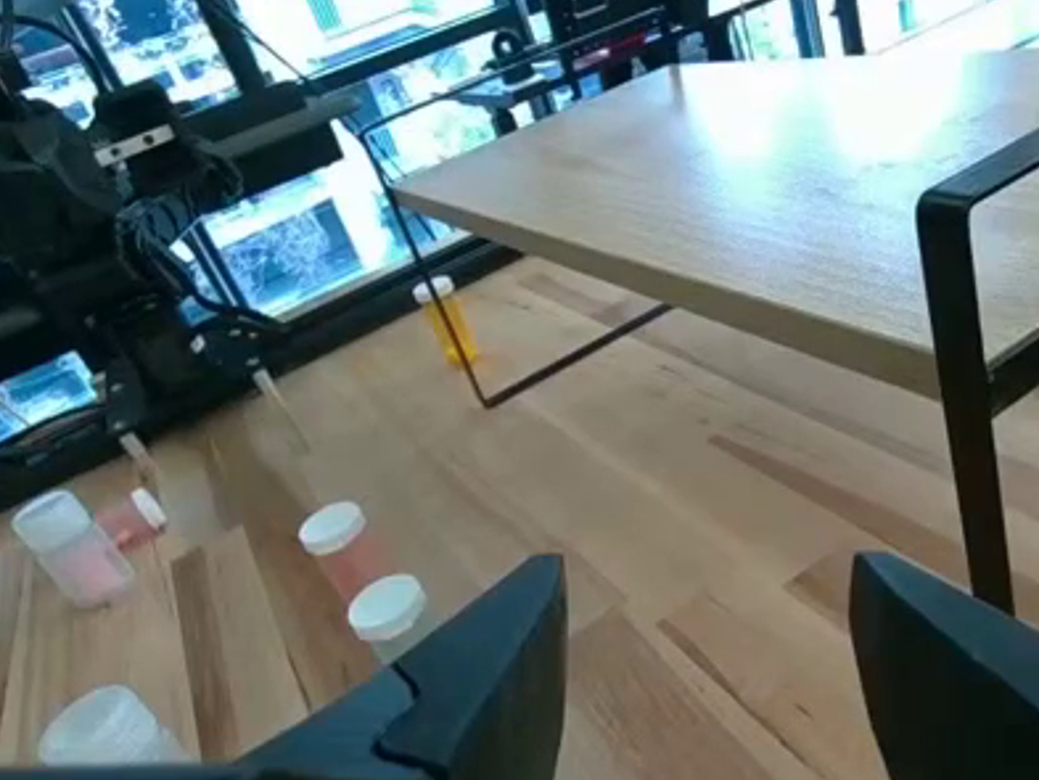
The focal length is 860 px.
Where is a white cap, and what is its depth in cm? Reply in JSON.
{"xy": [387, 609], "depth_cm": 29.3}
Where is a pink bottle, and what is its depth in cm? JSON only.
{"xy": [339, 543], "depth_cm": 34.8}
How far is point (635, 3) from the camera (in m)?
2.39
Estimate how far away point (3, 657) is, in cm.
46.1
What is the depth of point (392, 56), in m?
3.51
